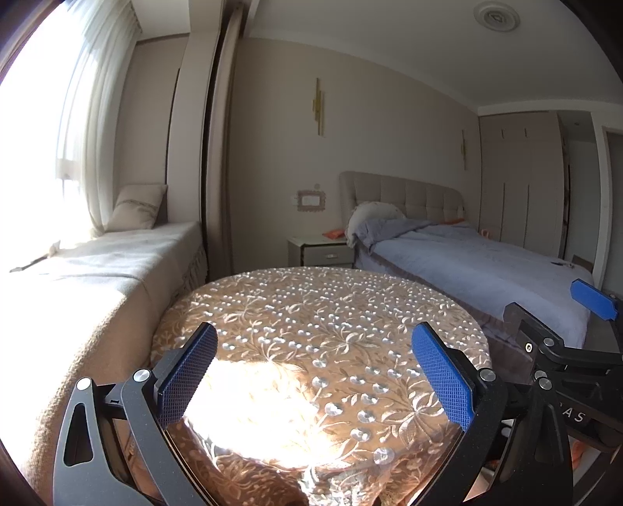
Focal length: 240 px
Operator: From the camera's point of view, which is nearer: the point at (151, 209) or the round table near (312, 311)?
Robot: round table near (312, 311)
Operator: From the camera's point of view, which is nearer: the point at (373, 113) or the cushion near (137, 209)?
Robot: cushion near (137, 209)
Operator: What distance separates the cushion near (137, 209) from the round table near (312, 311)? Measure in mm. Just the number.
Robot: 1302
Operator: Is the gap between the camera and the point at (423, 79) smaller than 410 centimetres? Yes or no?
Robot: yes
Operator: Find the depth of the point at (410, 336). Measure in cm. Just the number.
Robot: 43.4
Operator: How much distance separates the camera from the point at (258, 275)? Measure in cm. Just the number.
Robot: 77.8
